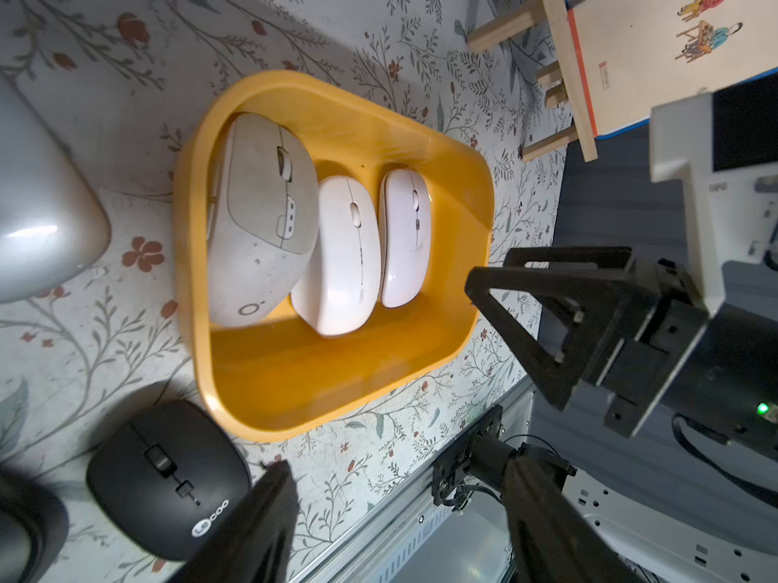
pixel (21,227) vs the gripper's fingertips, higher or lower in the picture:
Higher.
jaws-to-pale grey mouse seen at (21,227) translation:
Left by 13.4 centimeters; up by 5.5 centimeters; forward by 5.1 centimeters.
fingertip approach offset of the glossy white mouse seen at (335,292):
12.9 centimeters.
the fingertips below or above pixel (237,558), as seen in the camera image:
Above.
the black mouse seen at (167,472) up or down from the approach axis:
Down.
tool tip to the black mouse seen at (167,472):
14.3 centimeters.
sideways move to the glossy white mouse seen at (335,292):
Left by 4.0 centimeters.
